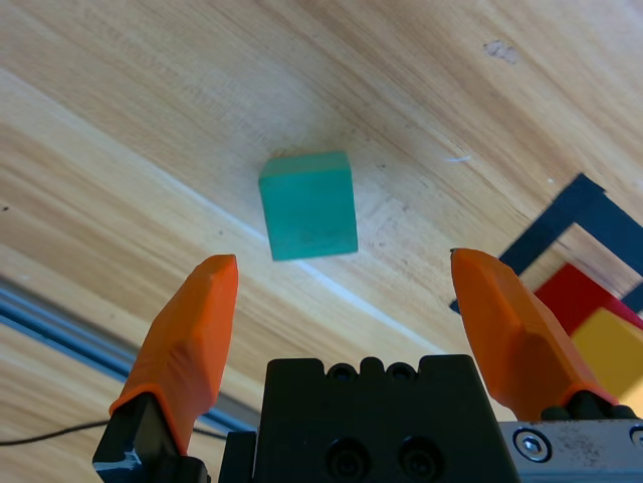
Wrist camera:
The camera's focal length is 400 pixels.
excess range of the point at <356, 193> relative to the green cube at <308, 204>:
4.1 cm.
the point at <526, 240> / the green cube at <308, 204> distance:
13.4 cm.
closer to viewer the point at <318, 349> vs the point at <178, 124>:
The point at <178, 124>.
